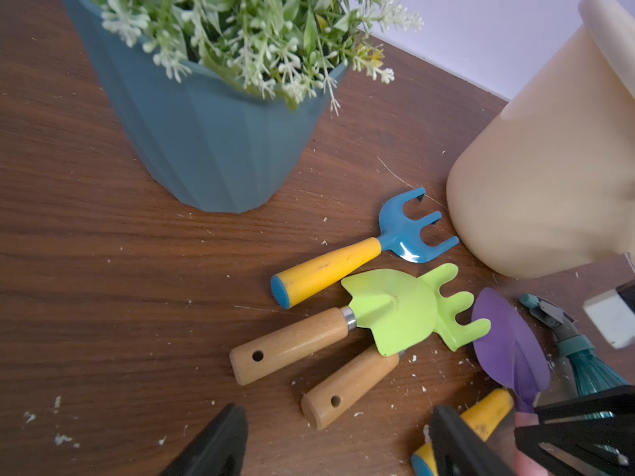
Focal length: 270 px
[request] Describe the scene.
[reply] Several small gardening tools with colourful heads lie on a dark wood-grain surface. A blue-grey pot of white-flowered greenery stands behind them, and a cream container is at the upper right. Dark gripper fingers show along the bottom and right edges.
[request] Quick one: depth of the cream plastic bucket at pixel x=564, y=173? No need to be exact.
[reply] Roughly 21 cm.
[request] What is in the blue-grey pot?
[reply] Greenery with small white flowers
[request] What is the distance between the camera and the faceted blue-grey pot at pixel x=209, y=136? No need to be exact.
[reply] Roughly 14 cm.
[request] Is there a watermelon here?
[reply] No, there is no watermelon in view.
